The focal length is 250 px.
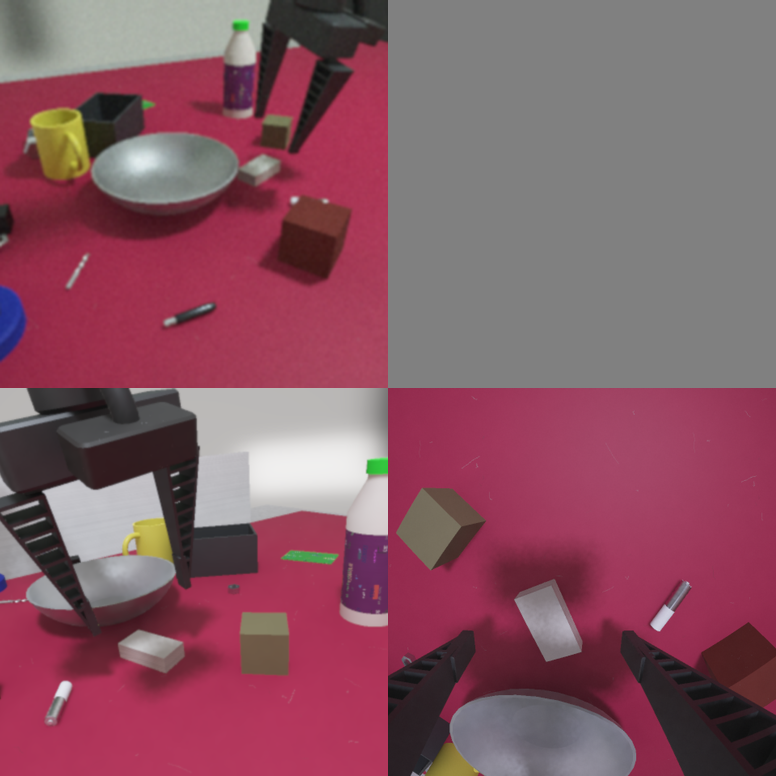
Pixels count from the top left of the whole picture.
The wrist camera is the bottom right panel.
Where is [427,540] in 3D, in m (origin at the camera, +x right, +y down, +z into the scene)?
(-0.104, -0.029, 0.149)

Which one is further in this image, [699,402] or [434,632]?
[434,632]

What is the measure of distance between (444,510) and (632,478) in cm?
13.2

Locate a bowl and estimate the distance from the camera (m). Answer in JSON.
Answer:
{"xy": [540, 736], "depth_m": 0.252}

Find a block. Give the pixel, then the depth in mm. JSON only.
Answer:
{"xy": [549, 621], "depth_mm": 191}

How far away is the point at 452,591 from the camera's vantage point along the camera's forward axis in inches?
8.07

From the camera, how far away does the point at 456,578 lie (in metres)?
0.201

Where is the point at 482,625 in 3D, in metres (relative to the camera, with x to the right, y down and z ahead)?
(-0.089, 0.039, 0.214)

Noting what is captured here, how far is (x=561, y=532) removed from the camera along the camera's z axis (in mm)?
186

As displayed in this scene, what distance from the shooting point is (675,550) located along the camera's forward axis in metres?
0.187

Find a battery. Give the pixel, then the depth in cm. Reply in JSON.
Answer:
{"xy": [671, 606], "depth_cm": 19.0}

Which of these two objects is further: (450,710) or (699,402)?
(450,710)

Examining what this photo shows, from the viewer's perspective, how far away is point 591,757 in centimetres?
24.8

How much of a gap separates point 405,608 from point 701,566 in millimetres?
280

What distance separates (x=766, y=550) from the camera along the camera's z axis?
7.17 inches

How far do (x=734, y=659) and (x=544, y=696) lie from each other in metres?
0.157

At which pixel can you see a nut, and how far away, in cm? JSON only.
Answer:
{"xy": [408, 658], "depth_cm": 22.4}

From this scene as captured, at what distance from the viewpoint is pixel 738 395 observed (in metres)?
0.143

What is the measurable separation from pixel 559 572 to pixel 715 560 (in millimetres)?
128

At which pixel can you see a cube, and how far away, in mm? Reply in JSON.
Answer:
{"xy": [439, 526], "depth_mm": 146}

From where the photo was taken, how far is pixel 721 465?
6.47 inches

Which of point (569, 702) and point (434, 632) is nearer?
point (569, 702)
